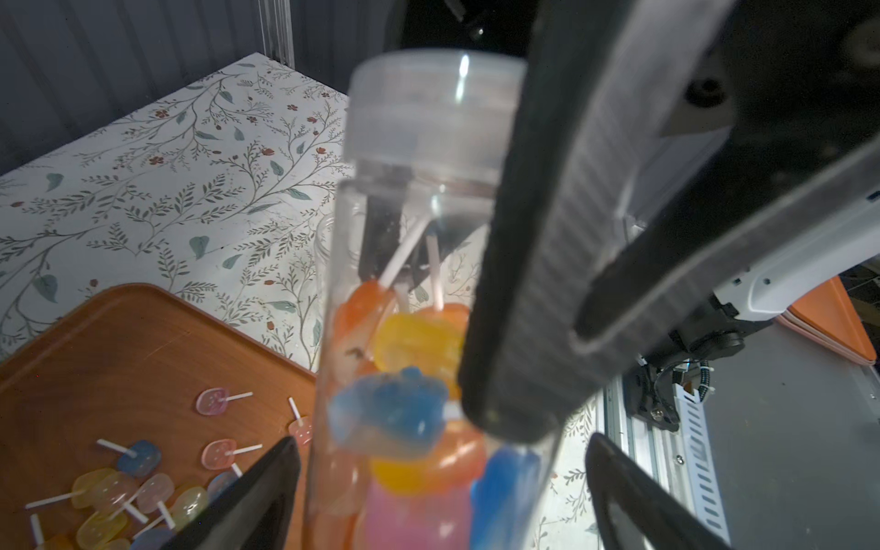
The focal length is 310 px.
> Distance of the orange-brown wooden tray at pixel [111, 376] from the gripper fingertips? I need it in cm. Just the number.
32.0
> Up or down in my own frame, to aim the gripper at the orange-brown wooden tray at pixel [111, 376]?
down
